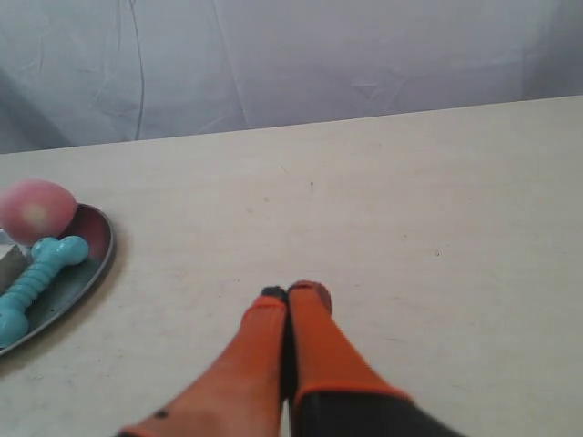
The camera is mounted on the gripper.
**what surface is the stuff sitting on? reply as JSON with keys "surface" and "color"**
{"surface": "tabletop", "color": "pale beige"}

**At what distance from the camera does pixel [40, 391] appear? (in mm) No need to be exact. Just the number.**
348

**At what distance from the camera does pixel [472, 194] appear? (in mm) No need to be exact. Just the number.**
471

**Say whether pixel [171, 287] is located less than 550 millimetres from the camera that shot this. Return a boolean.**
true

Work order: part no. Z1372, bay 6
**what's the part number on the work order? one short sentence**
The part number is Z1372.

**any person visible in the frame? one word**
No

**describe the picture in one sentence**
An orange and black gripper points out over a mostly bare pale tabletop, with a dark round dish holding a pink rounded item, a light blue bone-shaped item and a greyish item at the left edge, and a pale sheet-like backdrop behind.

**How far back from the lens is the plate at [96, 246]? (in mm) No need to be exact. Just the number.**
489

